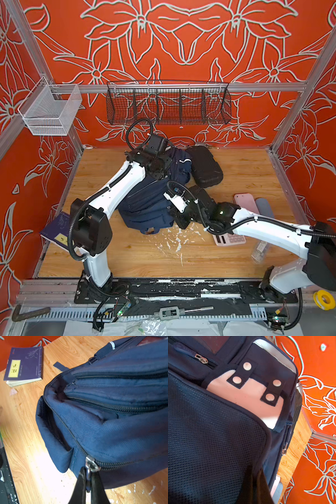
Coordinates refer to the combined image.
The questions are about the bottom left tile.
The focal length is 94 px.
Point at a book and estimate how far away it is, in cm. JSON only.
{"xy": [24, 363], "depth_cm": 39.1}
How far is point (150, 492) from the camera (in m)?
0.205
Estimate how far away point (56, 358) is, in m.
0.407
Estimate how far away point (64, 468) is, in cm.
12.4
